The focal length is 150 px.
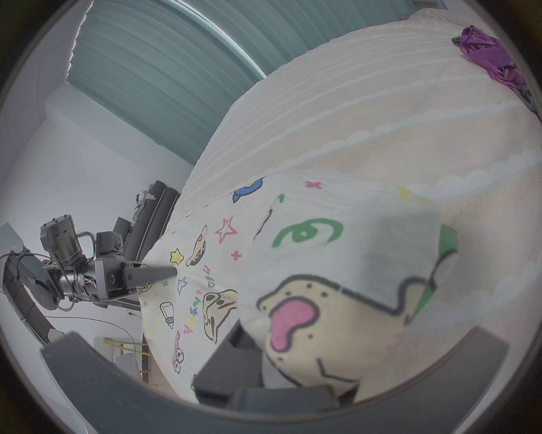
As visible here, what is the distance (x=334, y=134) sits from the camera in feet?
0.472

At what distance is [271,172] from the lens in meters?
0.198

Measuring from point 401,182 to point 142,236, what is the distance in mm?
2025

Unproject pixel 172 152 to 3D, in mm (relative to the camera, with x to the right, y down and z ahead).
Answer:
(-1418, -936, 1754)

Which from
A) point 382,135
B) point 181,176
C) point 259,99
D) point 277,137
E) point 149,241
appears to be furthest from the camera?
point 181,176

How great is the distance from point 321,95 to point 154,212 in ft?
6.520

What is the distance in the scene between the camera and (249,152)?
26.4 cm

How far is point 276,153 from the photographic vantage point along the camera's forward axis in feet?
0.655

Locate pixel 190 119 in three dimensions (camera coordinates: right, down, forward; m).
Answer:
(-0.962, -1.178, 1.416)

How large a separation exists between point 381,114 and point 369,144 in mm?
50

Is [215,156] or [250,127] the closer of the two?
[250,127]

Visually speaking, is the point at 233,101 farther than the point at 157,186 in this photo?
No

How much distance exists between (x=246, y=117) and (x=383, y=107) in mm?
431

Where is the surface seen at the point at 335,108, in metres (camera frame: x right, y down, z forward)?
(0.090, -0.154, 0.165)

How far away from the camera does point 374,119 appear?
0.117 m

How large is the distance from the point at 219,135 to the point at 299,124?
1.788ft

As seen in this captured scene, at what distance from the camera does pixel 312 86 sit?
0.793 ft

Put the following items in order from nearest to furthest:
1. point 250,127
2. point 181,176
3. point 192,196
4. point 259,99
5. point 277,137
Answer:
1. point 277,137
2. point 250,127
3. point 192,196
4. point 259,99
5. point 181,176

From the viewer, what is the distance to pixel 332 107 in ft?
0.552

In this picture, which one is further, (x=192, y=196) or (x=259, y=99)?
(x=259, y=99)

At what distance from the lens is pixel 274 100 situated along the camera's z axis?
341 mm

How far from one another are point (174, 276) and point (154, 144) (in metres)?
2.211

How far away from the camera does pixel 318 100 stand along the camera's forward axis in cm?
20.2
